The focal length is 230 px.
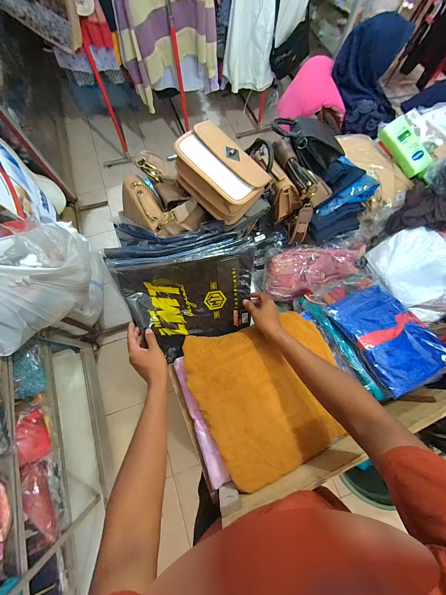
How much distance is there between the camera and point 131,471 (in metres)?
0.364

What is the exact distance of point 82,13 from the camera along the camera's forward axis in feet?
3.750

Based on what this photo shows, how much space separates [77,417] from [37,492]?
356 millimetres

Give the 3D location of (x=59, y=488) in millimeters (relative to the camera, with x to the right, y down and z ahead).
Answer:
(-594, 694, 826)

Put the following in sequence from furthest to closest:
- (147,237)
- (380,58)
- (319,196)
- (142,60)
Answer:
1. (142,60)
2. (380,58)
3. (319,196)
4. (147,237)

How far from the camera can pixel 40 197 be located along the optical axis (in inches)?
45.15

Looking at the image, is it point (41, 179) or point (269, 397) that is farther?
point (41, 179)

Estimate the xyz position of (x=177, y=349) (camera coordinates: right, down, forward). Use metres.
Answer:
(-0.128, 0.145, 0.635)

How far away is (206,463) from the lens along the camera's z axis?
0.548 metres

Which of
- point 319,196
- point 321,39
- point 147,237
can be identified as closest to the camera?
point 147,237

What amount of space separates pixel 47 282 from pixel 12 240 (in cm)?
15.7

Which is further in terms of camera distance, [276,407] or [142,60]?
[142,60]

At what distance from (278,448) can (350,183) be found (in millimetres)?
732

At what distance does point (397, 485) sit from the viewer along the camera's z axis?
0.931 feet

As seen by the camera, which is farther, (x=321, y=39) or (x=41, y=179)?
(x=321, y=39)

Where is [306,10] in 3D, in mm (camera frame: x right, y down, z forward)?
(505, -1735, 1379)

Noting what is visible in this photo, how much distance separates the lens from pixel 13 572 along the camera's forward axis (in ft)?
1.941

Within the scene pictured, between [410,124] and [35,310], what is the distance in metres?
1.335

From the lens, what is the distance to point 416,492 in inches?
10.35

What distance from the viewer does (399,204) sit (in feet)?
2.345

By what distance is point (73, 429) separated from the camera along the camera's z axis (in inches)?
41.86

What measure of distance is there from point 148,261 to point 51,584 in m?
1.017

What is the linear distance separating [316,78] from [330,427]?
1.687m
